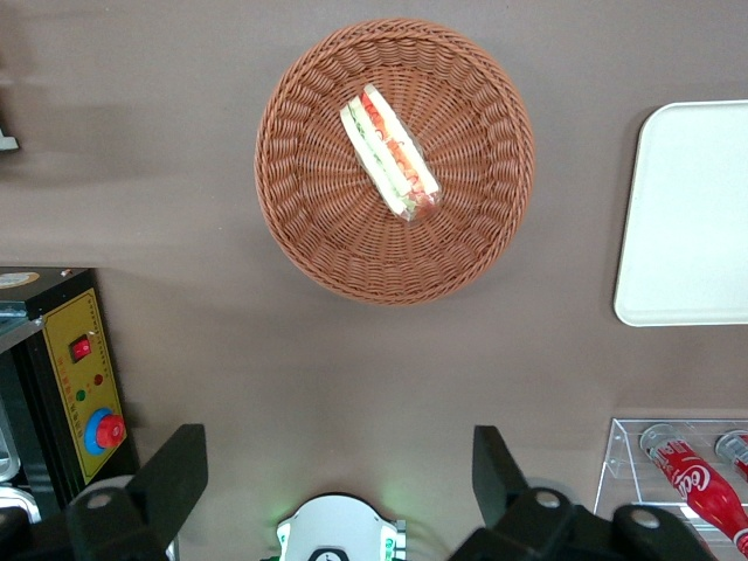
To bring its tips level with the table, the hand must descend 16.0 inches.
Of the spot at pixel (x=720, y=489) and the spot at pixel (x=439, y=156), the spot at pixel (x=720, y=489) is higher.
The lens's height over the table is 21.3 inches.
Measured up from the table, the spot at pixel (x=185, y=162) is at 0.0 inches.
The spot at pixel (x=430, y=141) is 0.6 inches above the table.
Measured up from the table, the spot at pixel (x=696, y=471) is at 4.0 inches.
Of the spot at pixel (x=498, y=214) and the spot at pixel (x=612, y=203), the spot at pixel (x=612, y=203) is lower.
